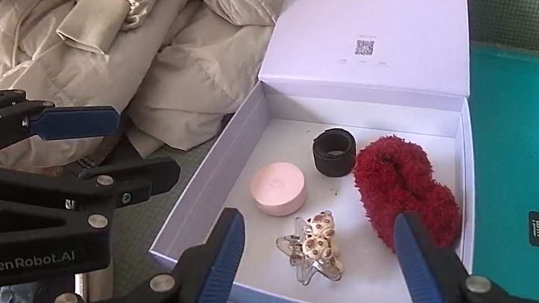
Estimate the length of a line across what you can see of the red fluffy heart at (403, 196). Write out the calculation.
True size ≈ 6.0 cm
Edge pixels: (366, 212), (437, 183)
Size in the image = √((437 − 366)² + (212 − 183)²) = 77 px
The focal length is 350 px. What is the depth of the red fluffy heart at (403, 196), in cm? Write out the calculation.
Distance = focal length × true size / size in the image = 350 × 6.0 / 77 = 27.3 cm
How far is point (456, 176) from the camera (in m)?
0.304
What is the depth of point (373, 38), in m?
0.359
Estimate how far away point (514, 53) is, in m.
0.460
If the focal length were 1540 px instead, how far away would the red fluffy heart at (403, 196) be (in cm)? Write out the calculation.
Distance = focal length × true size / size in the image = 1540 × 6.0 / 77 = 120.0 cm
